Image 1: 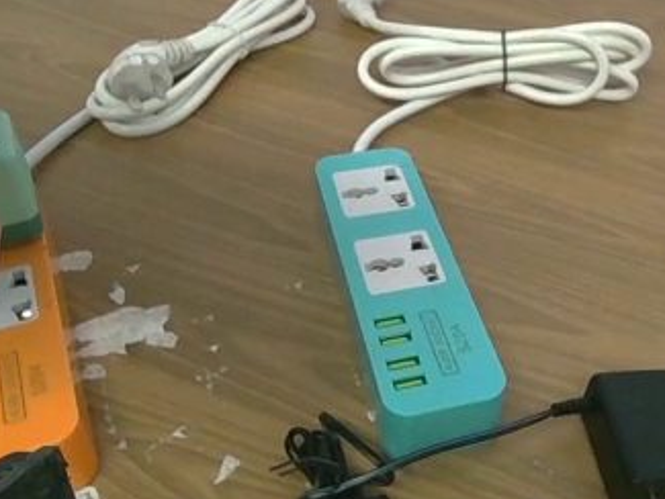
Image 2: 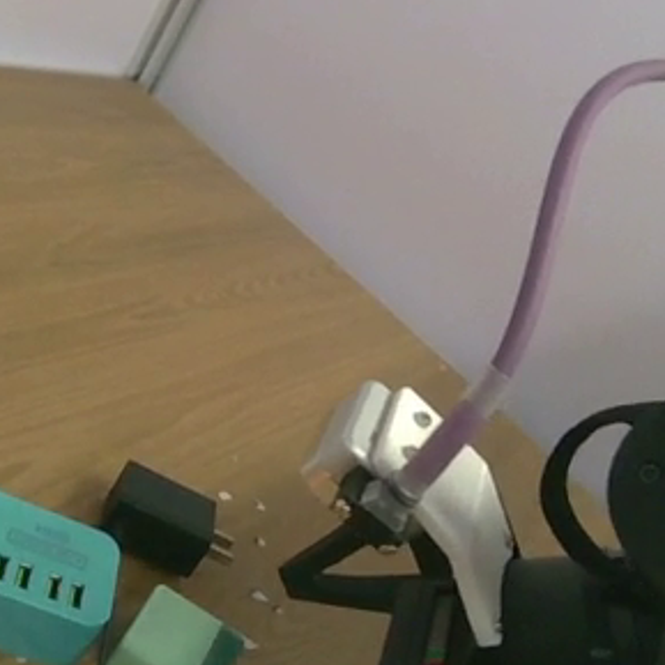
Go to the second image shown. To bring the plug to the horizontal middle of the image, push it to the right.
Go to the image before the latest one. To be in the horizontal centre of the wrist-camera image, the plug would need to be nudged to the left.
